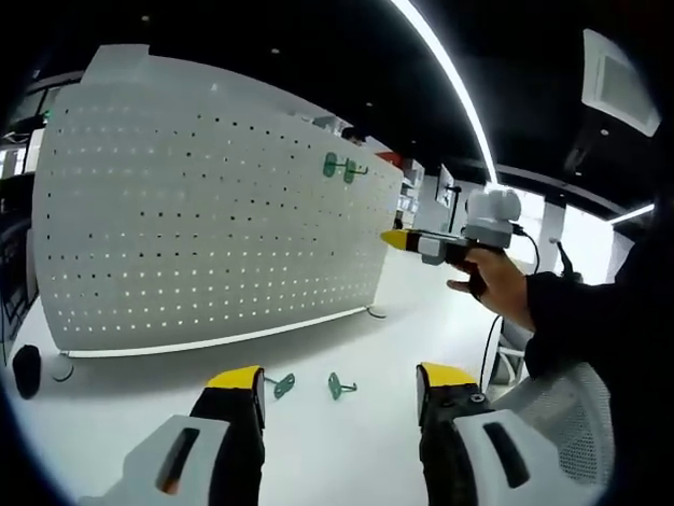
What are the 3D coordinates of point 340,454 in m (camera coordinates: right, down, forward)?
(0.004, 0.217, 0.175)

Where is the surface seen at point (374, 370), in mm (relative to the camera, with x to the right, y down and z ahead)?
(62, 196, 341)

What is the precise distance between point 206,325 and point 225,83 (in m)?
2.98

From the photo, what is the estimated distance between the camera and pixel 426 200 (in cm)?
483.3

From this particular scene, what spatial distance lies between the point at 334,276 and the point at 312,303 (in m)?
0.07

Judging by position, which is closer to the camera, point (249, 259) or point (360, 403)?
point (360, 403)

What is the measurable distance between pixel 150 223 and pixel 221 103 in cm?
17.5

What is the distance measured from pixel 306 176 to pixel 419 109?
11.453ft

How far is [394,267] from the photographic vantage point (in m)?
1.19

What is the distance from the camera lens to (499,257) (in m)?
0.23

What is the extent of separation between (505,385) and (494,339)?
68.4 centimetres

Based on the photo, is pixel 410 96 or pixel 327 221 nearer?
pixel 327 221

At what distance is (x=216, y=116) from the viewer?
0.23 meters

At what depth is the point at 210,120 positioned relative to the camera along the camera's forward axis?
0.22 m

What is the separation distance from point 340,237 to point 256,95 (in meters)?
2.93

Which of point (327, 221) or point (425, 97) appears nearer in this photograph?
point (327, 221)

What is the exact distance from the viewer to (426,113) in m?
2.90

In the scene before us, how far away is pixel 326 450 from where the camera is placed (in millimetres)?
178

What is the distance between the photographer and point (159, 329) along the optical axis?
9.44 inches

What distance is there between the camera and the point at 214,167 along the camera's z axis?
0.25m

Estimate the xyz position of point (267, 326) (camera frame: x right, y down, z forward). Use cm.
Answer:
(-12.4, 13.0, 37.9)

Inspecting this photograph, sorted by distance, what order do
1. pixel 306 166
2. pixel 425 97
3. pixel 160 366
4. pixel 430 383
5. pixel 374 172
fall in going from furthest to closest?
pixel 425 97, pixel 374 172, pixel 306 166, pixel 160 366, pixel 430 383

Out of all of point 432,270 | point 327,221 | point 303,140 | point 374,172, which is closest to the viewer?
point 303,140
